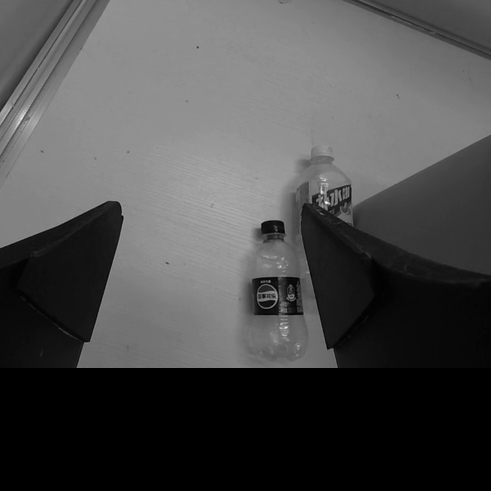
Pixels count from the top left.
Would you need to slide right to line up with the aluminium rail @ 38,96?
nope
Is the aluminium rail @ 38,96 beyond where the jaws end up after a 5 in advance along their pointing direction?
yep
